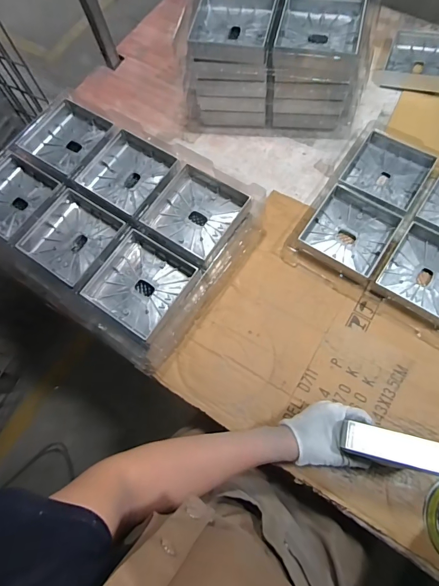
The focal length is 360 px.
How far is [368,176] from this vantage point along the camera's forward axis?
0.714 meters

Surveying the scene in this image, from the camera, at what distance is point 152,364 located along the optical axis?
0.571 m

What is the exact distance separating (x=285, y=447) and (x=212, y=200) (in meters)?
0.405

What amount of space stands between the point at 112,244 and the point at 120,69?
56.9 centimetres

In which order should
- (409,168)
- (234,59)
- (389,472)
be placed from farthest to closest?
(409,168)
(234,59)
(389,472)

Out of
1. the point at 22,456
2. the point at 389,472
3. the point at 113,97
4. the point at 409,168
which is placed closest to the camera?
the point at 389,472

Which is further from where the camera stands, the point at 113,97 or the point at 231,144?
the point at 113,97

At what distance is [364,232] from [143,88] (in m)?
0.607

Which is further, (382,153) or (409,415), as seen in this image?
(382,153)

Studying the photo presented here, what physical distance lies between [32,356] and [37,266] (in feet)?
2.947

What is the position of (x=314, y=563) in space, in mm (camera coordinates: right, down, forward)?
(135, 386, 520)

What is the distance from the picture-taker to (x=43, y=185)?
27.07 inches

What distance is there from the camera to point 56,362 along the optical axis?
1.393 meters

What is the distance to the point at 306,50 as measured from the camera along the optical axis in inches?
24.02

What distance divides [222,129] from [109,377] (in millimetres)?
979

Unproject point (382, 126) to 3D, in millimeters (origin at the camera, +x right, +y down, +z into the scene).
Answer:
(340, -346, 757)

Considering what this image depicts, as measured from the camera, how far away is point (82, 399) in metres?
1.345

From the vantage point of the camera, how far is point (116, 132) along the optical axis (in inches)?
26.43

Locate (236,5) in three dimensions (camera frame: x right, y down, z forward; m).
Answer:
(0.031, -0.542, 0.686)

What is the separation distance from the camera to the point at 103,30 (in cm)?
82.4

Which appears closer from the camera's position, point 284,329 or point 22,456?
point 284,329

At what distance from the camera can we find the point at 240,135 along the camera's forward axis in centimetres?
79.2

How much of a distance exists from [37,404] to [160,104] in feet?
3.881
